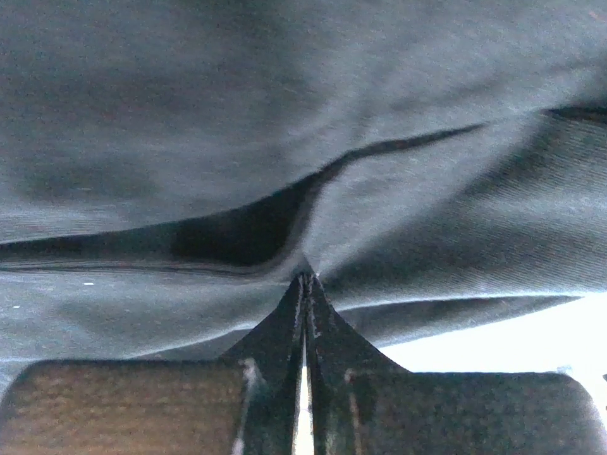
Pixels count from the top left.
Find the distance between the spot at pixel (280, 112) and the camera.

Roughly 8.9 cm

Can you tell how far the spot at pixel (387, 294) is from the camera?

Roughly 15.3 cm

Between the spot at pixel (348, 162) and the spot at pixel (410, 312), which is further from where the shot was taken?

The spot at pixel (410, 312)

